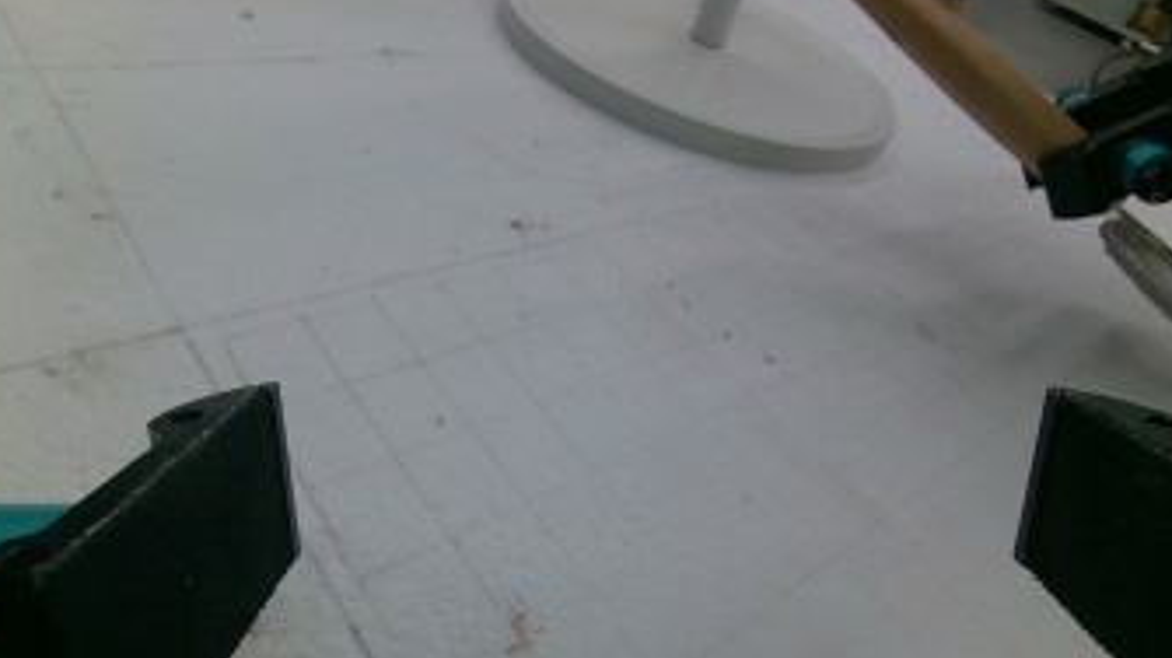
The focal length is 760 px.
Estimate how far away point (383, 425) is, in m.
0.171
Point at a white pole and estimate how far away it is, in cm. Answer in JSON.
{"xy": [711, 22], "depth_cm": 37.3}
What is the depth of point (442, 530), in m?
0.155
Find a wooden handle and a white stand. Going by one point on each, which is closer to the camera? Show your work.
Wooden handle: pixel (949, 50), depth ≈ 25.2 cm
White stand: pixel (764, 99), depth ≈ 34.9 cm
Compare the depths: 25.2 < 34.9
Answer: wooden handle
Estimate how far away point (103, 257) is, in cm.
18.4
